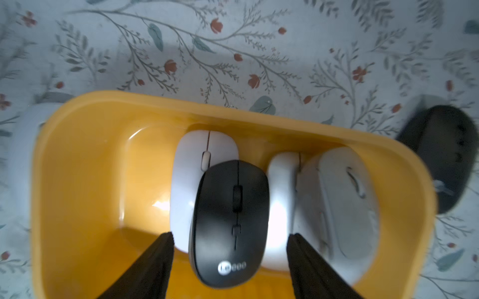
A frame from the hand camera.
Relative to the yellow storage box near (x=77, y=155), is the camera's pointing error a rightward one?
Yes.

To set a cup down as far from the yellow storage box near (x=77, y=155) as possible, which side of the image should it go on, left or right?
Right.

